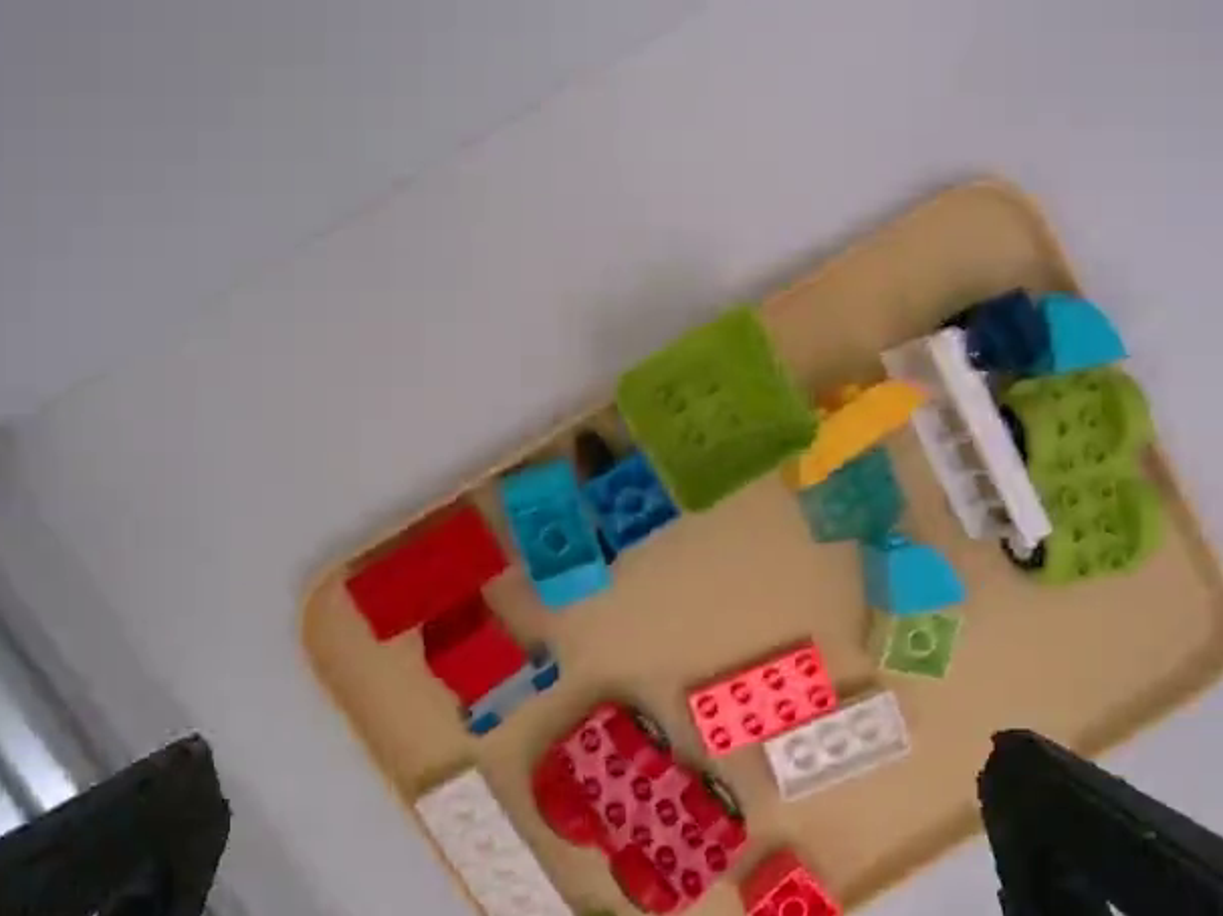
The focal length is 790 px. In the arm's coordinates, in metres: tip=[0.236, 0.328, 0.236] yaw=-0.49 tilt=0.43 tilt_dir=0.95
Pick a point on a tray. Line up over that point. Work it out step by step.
Tray: pixel (1084, 664)
Spot straight below the gripper: (572, 555)
Gap right in the image ≈ 0.249 m
Gap up in the image ≈ -0.060 m
Image right, in the arm's axes = (cos(yaw), sin(yaw)) = (cos(-0.49), sin(-0.49)) = (0.882, -0.471)
Image up, in the arm's axes = (-sin(yaw), cos(yaw)) = (0.471, 0.882)
Move = gap right × image right + gap up × image up = 0.249 × (0.882, -0.471) + (-0.060) × (0.471, 0.882) = (0.191, -0.170) m
Goal = tip + move = (0.236, 0.328) + (0.191, -0.170) = (0.427, 0.158) m
Length of the move = √(0.191² + (-0.170)²) = 0.256 m
Lined up before the move (within 0.02 m)? 0.256 ≥ 0.02, so no
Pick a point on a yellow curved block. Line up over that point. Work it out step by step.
Yellow curved block: pixel (870, 414)
Spot straight below the gripper: (572, 555)
Gap right in the image ≈ 0.126 m
Gap up in the image ≈ 0.059 m
Image right, in the arm's axes = (cos(yaw), sin(yaw)) = (cos(-0.49), sin(-0.49)) = (0.882, -0.471)
Image up, in the arm's axes = (-sin(yaw), cos(yaw)) = (0.471, 0.882)
Move = gap right × image right + gap up × image up = 0.126 × (0.882, -0.471) + 0.059 × (0.471, 0.882) = (0.139, -0.007) m
Goal = tip + move = (0.236, 0.328) + (0.139, -0.007) = (0.375, 0.321) m
Length of the move = √(0.139² + (-0.007)²) = 0.139 m
Lined up before the move (within 0.02 m)? 0.139 ≥ 0.02, so no
